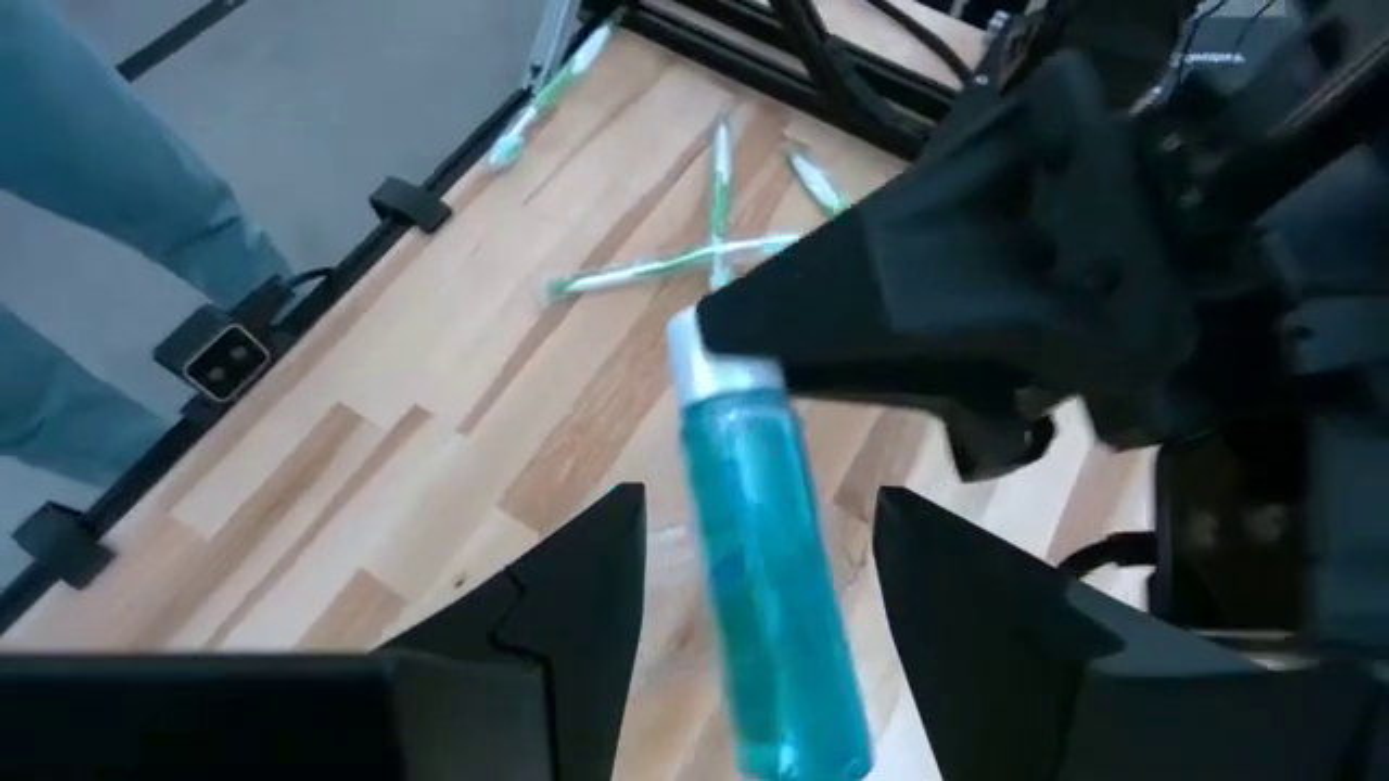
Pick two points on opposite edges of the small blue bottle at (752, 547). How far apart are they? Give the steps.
True size ≈ 2.0 cm
Edge pixels: (707, 556), (818, 535)
Apparent size = √((818 − 707)² + (556 − 535)²) = 113 px
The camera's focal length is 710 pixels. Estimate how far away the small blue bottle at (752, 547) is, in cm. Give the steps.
Depth = focal length × true size ÷ apparent size = 710 × 2.0 ÷ 113 = 12.6 cm
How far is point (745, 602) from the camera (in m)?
0.12
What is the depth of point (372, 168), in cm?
156.7
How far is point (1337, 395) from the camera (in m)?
0.13
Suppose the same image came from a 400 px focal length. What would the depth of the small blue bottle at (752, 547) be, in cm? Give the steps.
Depth = focal length × true size ÷ apparent size = 400 × 2.0 ÷ 113 = 7.1 cm
